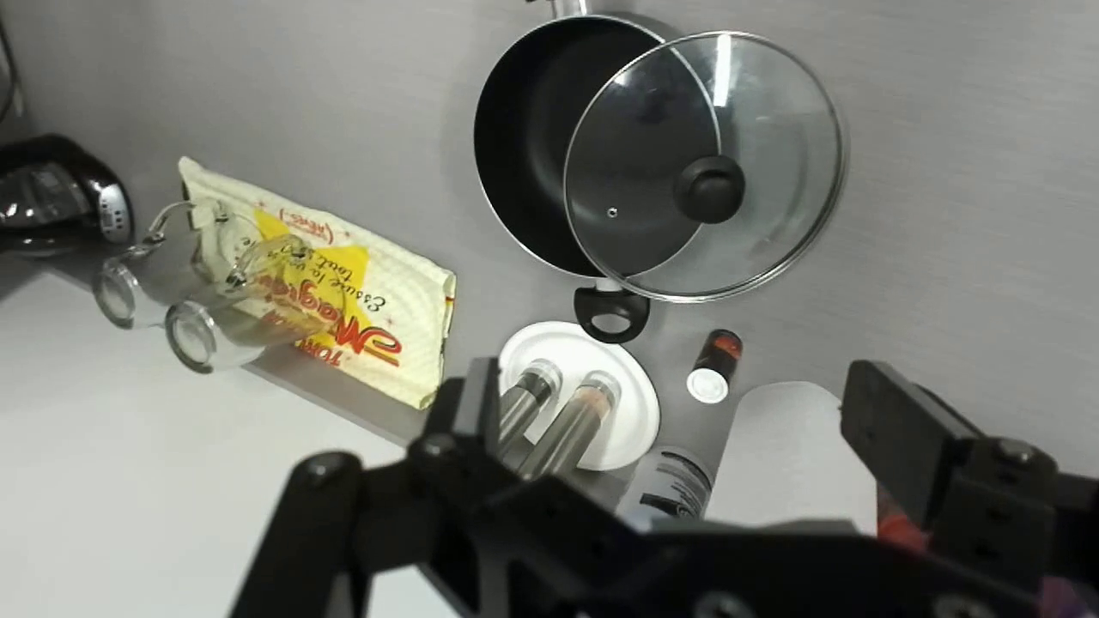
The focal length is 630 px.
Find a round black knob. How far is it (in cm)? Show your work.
Pixel: (711, 178)
Edges: (674, 189), (744, 189)
Apparent span = 744 - 674 = 70 px
Physical span ~ 5.7 cm
Depth = focal length * physical span / apparent span = 630 * 5.7 / 70 = 51.3 cm
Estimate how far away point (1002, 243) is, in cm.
55.7
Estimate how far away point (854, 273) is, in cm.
62.5
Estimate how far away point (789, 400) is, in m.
0.67
